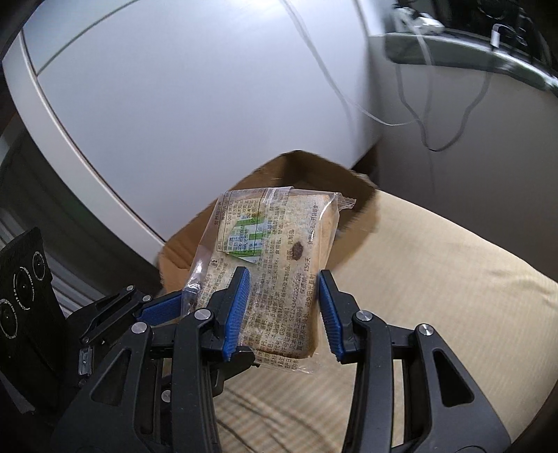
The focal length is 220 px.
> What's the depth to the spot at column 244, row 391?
6.9 inches
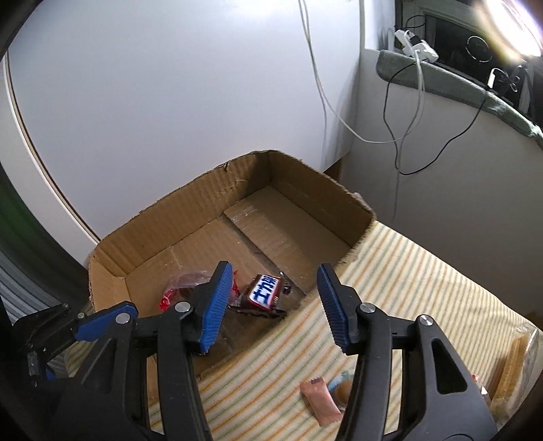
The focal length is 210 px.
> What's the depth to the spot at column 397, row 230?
23.0 inches
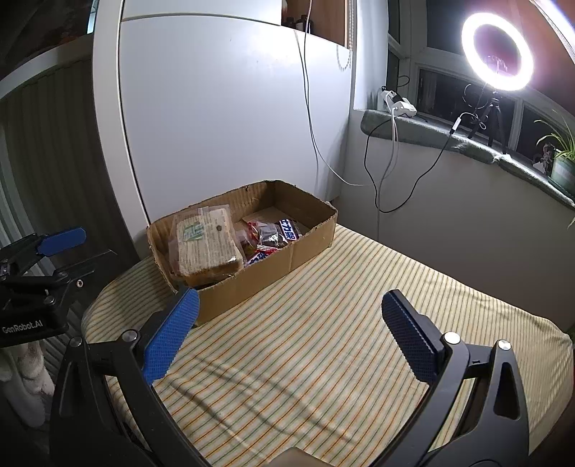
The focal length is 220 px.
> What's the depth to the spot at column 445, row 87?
34.4 inches
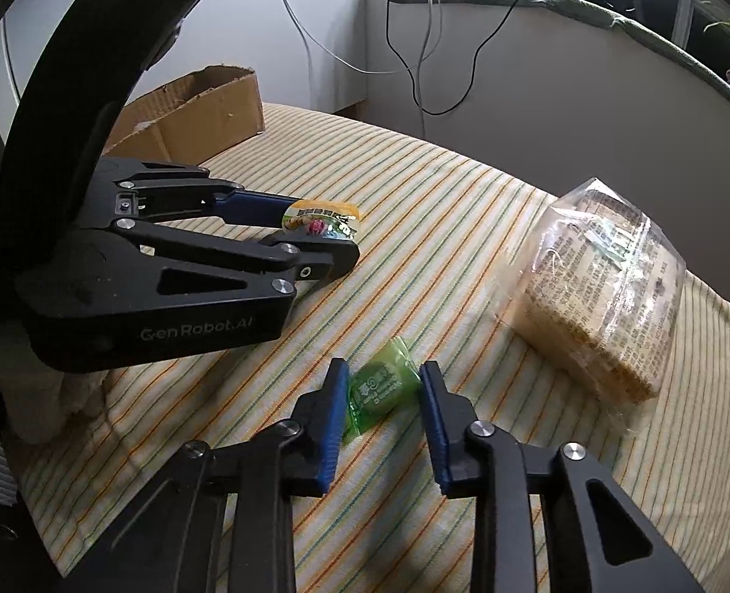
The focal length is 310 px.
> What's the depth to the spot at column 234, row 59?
13.5 inches
